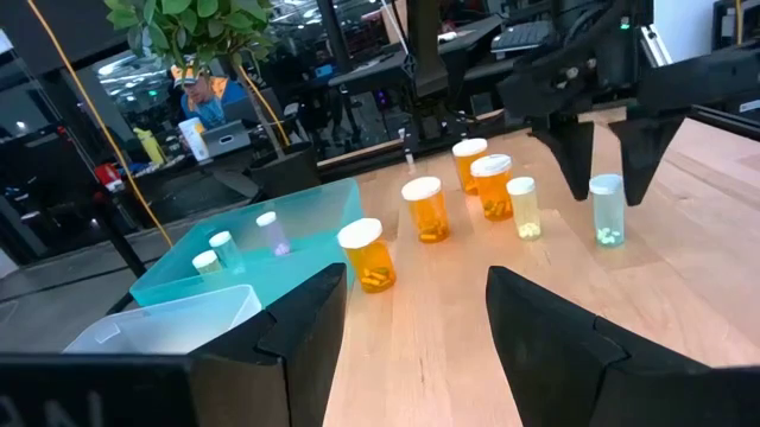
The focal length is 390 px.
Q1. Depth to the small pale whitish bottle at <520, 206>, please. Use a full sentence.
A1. The estimated depth of the small pale whitish bottle at <520, 206> from the camera is 372 millimeters.

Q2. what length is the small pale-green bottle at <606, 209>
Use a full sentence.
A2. The true length of the small pale-green bottle at <606, 209>, not its pixel size, is 64 millimeters.

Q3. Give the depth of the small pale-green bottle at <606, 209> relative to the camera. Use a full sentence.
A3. In this image, the depth of the small pale-green bottle at <606, 209> is roughly 330 millimeters.

